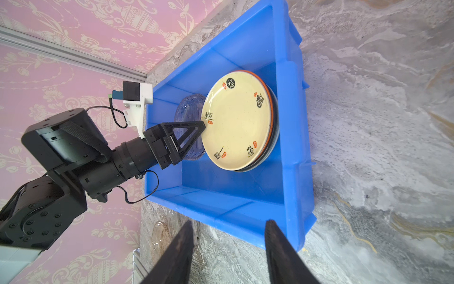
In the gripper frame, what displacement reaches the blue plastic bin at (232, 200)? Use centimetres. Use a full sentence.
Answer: It's 0.8 centimetres to the right, 12.7 centimetres down and 14.4 centimetres forward.
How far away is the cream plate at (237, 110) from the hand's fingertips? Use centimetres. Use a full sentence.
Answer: The distance from the fingertips to the cream plate at (237, 110) is 20.4 centimetres.
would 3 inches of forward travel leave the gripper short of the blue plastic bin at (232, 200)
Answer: yes
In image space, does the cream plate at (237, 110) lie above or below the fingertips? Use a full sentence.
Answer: The cream plate at (237, 110) appears above the fingertips in the image.
